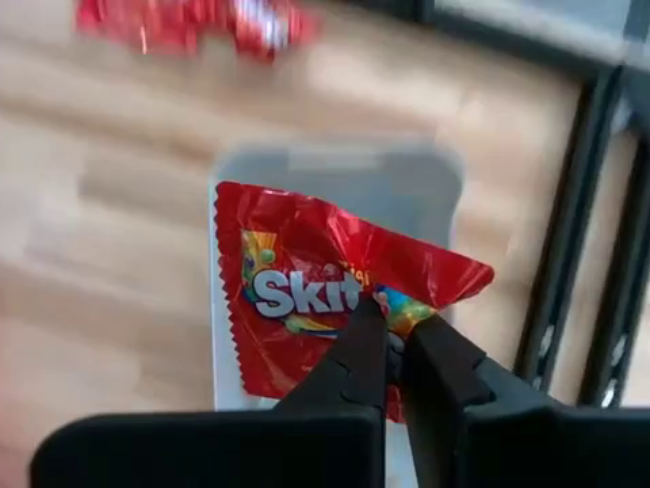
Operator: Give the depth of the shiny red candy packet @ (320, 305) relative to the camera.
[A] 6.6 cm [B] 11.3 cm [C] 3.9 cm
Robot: [B] 11.3 cm
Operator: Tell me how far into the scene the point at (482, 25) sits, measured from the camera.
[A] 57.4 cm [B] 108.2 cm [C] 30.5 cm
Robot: [C] 30.5 cm
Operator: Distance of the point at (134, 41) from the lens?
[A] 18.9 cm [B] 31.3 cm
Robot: [B] 31.3 cm
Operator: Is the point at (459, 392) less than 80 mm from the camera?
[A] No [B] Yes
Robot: [B] Yes
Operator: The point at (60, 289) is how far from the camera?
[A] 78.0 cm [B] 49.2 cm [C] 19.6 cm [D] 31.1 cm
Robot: [D] 31.1 cm
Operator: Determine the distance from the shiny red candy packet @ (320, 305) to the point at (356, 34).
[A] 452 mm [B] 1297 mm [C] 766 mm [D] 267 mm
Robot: [D] 267 mm
